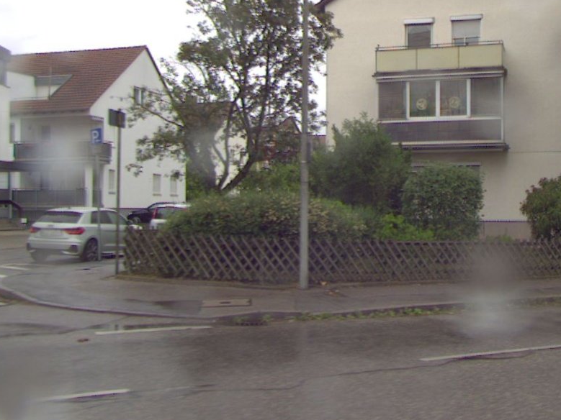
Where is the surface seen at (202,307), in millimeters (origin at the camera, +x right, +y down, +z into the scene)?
(-1157, 1395, 10755)

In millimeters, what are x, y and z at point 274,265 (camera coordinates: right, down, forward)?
(-102, 999, 13487)

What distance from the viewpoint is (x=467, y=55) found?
24880 millimetres

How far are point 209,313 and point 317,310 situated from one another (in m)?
1.60

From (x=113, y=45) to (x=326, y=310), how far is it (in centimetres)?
4183

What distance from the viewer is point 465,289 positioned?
12303 millimetres

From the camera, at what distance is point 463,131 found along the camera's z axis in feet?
81.8

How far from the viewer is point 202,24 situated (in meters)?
16.4

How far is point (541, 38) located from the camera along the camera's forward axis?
2513 cm

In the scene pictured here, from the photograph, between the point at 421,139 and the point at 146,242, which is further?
the point at 421,139

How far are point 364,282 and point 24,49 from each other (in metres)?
44.6

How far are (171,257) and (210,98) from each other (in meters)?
4.79

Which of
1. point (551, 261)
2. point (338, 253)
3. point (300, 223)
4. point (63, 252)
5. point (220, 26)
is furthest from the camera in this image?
point (63, 252)

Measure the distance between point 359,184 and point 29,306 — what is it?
11063mm

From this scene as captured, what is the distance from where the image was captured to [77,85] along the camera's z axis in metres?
44.6

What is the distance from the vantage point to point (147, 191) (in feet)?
163

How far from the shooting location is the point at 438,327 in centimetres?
1580

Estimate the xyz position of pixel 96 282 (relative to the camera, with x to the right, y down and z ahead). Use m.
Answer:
(-3.17, 1.21, 12.58)

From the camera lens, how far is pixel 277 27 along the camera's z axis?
14208mm

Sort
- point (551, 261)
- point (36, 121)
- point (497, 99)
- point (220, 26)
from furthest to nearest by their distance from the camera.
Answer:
point (36, 121)
point (497, 99)
point (220, 26)
point (551, 261)

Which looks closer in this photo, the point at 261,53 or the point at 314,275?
the point at 314,275

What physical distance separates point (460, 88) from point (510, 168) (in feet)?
11.1

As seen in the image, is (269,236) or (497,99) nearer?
(269,236)
